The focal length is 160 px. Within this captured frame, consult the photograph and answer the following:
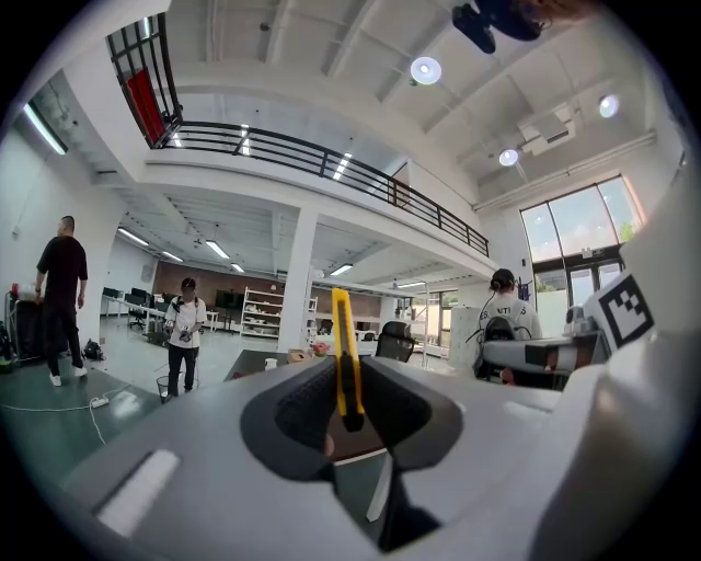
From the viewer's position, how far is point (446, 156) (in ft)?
12.551

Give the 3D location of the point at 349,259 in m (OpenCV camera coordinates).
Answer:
(0.023, -0.536, 4.089)

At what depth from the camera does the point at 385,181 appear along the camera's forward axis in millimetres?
2796

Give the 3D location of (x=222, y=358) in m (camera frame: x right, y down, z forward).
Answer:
(-2.853, 1.775, 3.010)

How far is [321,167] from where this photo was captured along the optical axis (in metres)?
2.153

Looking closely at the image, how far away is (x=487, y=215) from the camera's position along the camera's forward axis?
4.424m

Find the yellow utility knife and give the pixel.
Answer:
(345,356)

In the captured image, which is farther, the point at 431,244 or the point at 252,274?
the point at 252,274

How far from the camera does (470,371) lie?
336.2cm

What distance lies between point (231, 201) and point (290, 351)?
1801 millimetres

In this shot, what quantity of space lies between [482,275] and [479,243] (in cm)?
129.7

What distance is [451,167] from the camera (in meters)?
3.922

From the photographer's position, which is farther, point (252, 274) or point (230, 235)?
point (252, 274)

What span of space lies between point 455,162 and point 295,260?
567.8cm

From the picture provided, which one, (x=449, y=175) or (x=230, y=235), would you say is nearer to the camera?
(x=230, y=235)

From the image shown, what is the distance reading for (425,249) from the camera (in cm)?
254.0

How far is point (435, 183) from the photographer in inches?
146.03

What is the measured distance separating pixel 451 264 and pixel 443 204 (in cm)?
178.2
